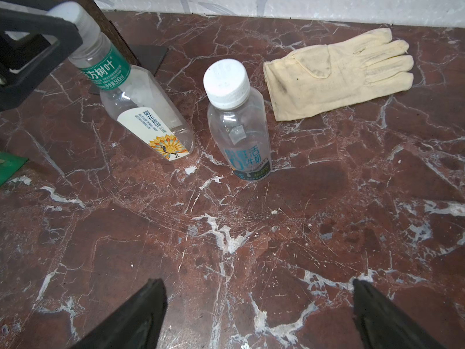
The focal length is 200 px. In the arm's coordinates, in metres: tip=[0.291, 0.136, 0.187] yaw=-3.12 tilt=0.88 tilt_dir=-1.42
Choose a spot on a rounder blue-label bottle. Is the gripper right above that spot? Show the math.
Rounder blue-label bottle: at (240, 127)
Going straight down, the gripper lands at: (278, 275)
Gap right in the picture ≈ -0.026 m
Gap up in the picture ≈ 0.128 m
Picture right, in the arm's axes = (cos(yaw), sin(yaw)) = (cos(-3.12), sin(-3.12)) = (-1.000, -0.022)
Picture up, in the arm's axes = (-sin(yaw), cos(yaw)) = (0.022, -1.000)
Move = gap right × picture right + gap up × picture up = -0.026 × (-1.000, -0.022) + 0.128 × (0.022, -1.000) = (0.029, -0.127) m
Target = tip + move = (0.291, 0.136) + (0.029, -0.127) = (0.320, 0.009) m
Distance to move = √(0.029² + (-0.127)²) = 0.130 m
Lined up (within 0.02 m)? 0.130 ≥ 0.02, so no
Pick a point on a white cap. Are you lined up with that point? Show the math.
White cap: at (225, 82)
Going straight down, the gripper lands at: (278, 275)
Gap right in the picture ≈ -0.030 m
Gap up in the picture ≈ 0.145 m
Picture right, in the arm's axes = (cos(yaw), sin(yaw)) = (cos(-3.12), sin(-3.12)) = (-1.000, -0.022)
Picture up, in the arm's axes = (-sin(yaw), cos(yaw)) = (0.022, -1.000)
Move = gap right × picture right + gap up × picture up = -0.030 × (-1.000, -0.022) + 0.145 × (0.022, -1.000) = (0.033, -0.144) m
Target = tip + move = (0.291, 0.136) + (0.033, -0.144) = (0.324, -0.008) m
Distance to move = √(0.033² + (-0.144)²) = 0.148 m
Lined up (within 0.02 m)? 0.148 ≥ 0.02, so no
